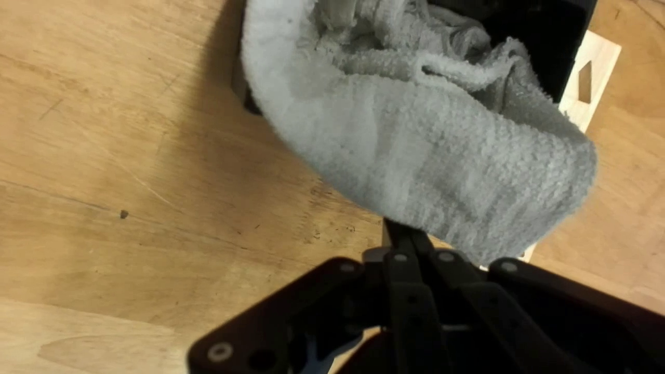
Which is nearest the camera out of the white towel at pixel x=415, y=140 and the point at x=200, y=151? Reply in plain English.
the white towel at pixel x=415, y=140
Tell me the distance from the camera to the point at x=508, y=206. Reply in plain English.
The point at x=508, y=206 sits about 13.4 centimetres away.
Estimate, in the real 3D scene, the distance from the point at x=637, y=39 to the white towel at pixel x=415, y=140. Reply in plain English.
That's roughly 32.8 centimetres.
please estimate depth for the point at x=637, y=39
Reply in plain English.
Estimated at 33.3 centimetres.
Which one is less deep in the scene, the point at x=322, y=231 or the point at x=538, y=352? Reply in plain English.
Looks like the point at x=538, y=352.
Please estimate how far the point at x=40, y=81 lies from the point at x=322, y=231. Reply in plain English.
Straight line: 20.5 centimetres.
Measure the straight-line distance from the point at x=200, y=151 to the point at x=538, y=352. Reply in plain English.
I'd say 23.2 centimetres.
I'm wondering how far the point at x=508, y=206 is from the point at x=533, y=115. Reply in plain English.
About 4.7 centimetres.
